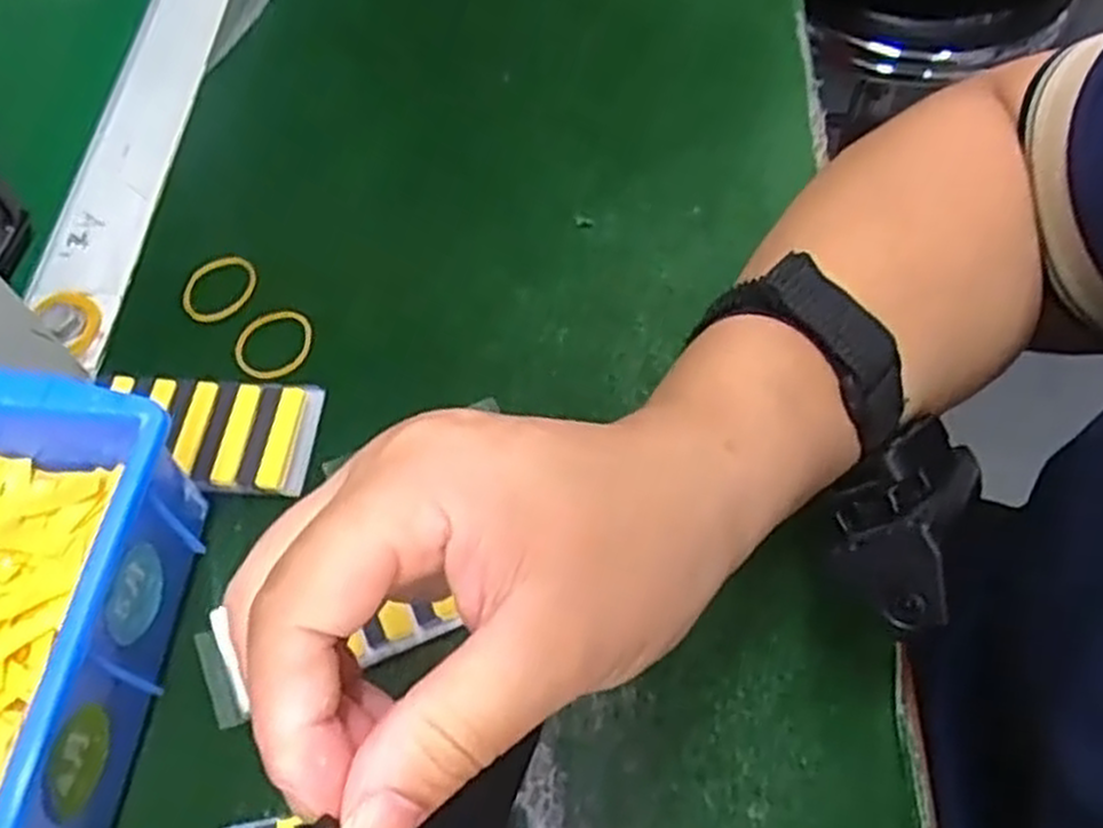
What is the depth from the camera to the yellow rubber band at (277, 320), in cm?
34.3
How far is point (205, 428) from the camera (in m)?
0.319
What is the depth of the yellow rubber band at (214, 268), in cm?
35.7
